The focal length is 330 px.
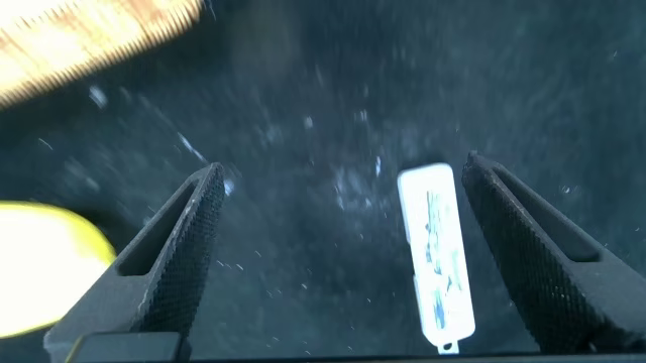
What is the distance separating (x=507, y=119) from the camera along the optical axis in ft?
0.784

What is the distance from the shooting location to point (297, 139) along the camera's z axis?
8.33 inches

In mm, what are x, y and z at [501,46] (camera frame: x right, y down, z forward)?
(133, -97, 234)

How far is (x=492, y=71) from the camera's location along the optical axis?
234 mm

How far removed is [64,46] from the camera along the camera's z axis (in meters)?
0.156

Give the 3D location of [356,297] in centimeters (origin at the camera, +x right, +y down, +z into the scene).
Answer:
(2.8, 8.2, 22.8)

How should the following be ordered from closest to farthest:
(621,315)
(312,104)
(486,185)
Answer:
(621,315)
(486,185)
(312,104)

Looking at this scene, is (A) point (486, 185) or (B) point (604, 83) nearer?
(A) point (486, 185)

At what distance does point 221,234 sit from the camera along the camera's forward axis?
8.16 inches

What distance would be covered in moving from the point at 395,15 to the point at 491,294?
217 mm

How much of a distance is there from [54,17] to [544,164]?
12.22 inches

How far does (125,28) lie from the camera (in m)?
0.167

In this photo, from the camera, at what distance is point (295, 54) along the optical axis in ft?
0.680

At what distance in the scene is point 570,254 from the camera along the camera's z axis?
3.08 inches

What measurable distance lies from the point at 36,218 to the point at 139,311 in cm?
12.9

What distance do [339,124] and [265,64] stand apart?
0.198 ft

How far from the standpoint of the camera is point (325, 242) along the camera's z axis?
22.0cm

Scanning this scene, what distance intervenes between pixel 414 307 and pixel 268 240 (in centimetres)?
11.8

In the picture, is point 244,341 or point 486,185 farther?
point 244,341

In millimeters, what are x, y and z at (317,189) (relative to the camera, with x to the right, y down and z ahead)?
(1, 6, 216)

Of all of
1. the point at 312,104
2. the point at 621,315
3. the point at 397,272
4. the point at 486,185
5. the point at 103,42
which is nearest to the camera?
the point at 621,315

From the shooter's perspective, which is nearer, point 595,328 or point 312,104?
point 595,328

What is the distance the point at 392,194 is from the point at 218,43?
5.85 inches
